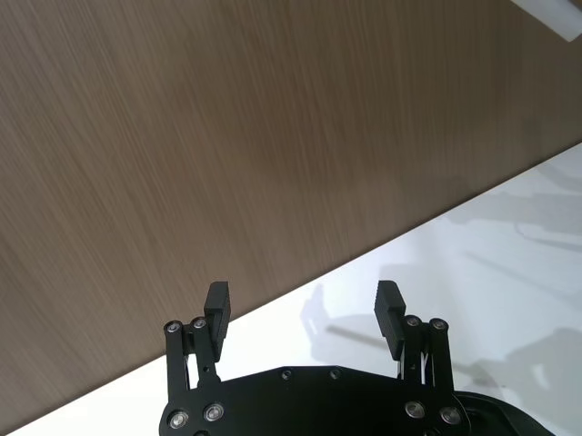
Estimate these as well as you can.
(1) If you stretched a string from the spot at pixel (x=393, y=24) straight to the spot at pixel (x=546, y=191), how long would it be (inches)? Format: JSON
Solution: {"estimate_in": 12.6}
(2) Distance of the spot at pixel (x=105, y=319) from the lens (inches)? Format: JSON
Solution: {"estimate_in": 14.1}
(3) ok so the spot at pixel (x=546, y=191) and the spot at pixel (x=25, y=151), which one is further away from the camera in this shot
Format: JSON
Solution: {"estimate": "spot at pixel (x=546, y=191)"}
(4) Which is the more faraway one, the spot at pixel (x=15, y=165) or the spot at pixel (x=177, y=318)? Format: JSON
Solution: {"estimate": "spot at pixel (x=177, y=318)"}
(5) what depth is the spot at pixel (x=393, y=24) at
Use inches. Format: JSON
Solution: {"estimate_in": 15.5}
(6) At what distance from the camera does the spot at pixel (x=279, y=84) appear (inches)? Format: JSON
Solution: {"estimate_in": 14.3}
